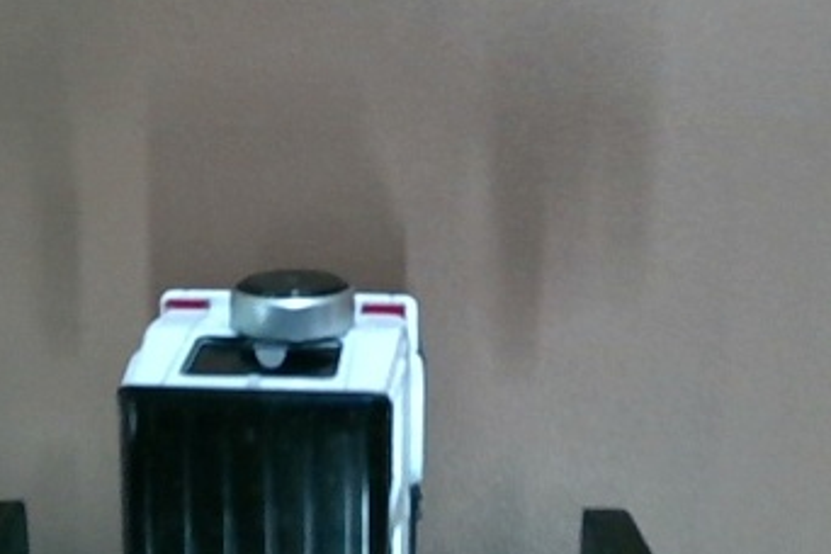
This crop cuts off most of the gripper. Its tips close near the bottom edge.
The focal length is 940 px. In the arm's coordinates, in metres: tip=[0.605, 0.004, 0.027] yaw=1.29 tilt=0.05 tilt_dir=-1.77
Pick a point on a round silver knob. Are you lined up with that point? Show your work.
Round silver knob: pixel (295, 302)
Where the gripper would land: (313, 528)
Offset right in the picture ≈ -0.001 m
Offset up in the picture ≈ 0.041 m
Picture right, in the arm's axes = (cos(yaw), sin(yaw)) = (cos(1.29), sin(1.29)) = (0.277, 0.961)
Picture up, in the arm's axes = (-sin(yaw), cos(yaw)) = (-0.961, 0.277)
Move = offset right × picture right + offset up × picture up = -0.001 × (0.277, 0.961) + 0.041 × (-0.961, 0.277) = (-0.040, 0.010) m
Goal = tip + move = (0.605, 0.004) + (-0.040, 0.010) = (0.565, 0.014) m
Length of the move = √((-0.040)² + 0.010²) = 0.041 m
Lined up (within 0.02 m)? 0.041 ≥ 0.02, so no
